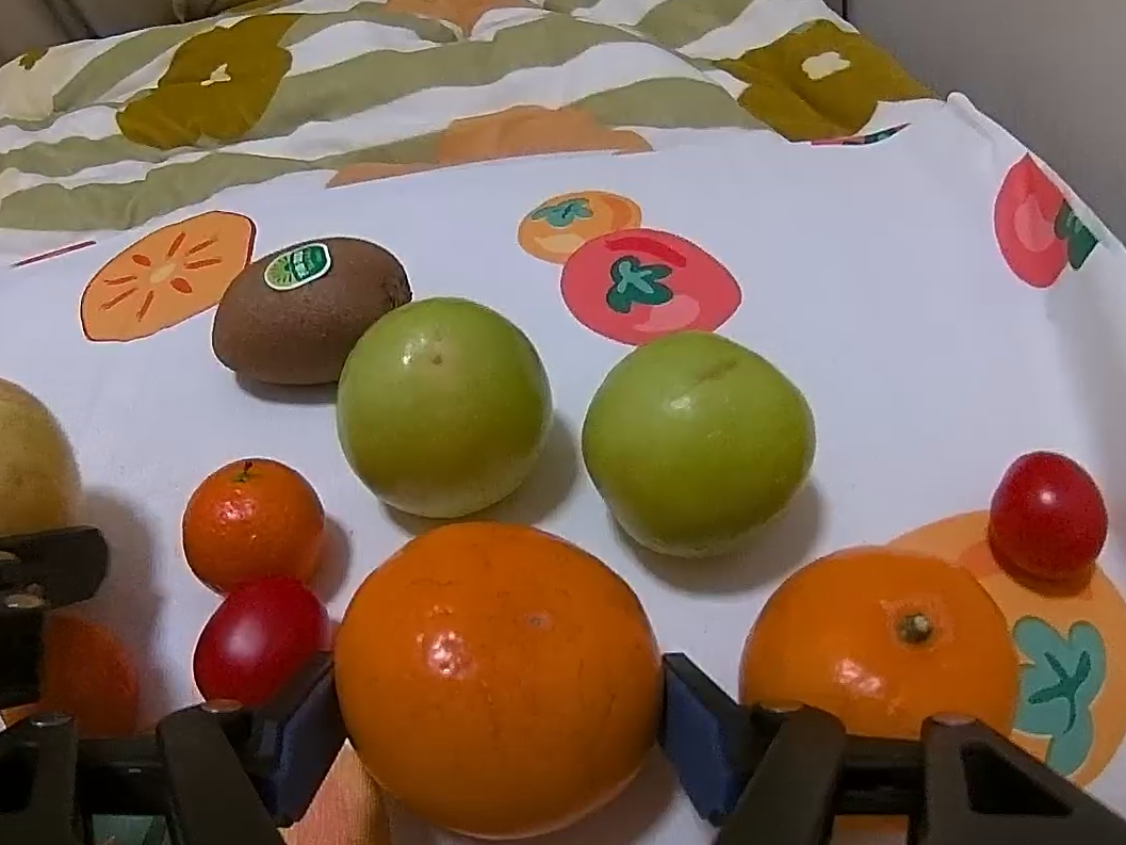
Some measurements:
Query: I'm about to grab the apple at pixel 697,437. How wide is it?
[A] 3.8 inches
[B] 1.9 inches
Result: B
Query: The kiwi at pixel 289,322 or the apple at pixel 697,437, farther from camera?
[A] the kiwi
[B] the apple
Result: A
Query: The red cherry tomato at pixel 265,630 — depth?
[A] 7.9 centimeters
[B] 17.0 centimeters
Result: B
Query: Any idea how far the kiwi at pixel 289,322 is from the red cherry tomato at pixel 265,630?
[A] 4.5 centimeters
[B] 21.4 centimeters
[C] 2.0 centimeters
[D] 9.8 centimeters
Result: D
